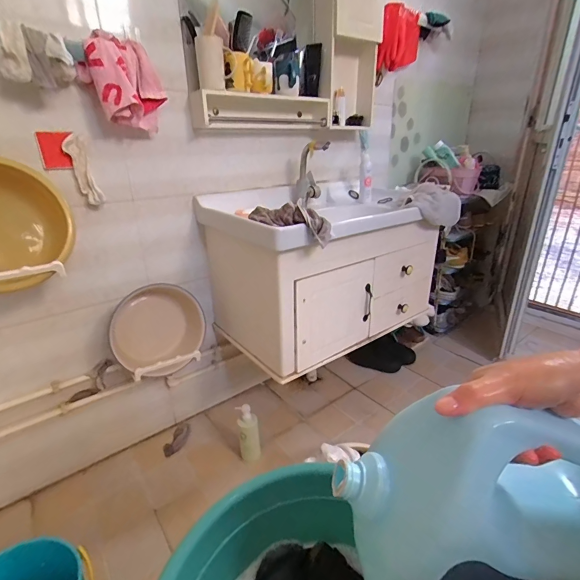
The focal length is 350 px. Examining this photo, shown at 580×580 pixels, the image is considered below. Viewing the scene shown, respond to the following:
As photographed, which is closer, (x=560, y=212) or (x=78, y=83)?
(x=78, y=83)

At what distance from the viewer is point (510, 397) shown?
26.7 cm

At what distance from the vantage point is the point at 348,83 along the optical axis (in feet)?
4.40

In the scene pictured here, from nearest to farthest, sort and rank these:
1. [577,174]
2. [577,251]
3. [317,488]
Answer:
1. [317,488]
2. [577,174]
3. [577,251]

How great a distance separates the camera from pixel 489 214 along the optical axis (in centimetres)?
192.7

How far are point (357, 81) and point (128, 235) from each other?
1.05 m

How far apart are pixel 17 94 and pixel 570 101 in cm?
173.5

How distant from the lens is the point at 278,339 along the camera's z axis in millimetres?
1009

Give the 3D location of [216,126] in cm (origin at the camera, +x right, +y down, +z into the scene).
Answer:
(-22.7, -50.3, 106.6)

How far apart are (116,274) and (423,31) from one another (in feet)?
5.34

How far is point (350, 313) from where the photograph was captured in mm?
1178

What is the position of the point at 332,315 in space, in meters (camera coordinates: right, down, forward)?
(0.137, 0.081, 1.109)

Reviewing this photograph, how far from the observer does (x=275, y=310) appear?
0.99 m

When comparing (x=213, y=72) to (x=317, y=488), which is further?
(x=213, y=72)

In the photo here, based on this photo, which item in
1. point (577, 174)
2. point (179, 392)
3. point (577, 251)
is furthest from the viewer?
point (577, 251)

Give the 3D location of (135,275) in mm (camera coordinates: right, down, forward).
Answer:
(-491, -47, 1099)

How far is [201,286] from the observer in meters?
1.22

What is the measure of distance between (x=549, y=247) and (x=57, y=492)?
283.6cm

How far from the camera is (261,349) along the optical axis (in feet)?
3.59

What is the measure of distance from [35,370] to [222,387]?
0.64 m

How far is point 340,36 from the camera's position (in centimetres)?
117.8

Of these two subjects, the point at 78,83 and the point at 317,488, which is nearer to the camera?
the point at 317,488

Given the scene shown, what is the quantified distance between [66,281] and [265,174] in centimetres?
76.0
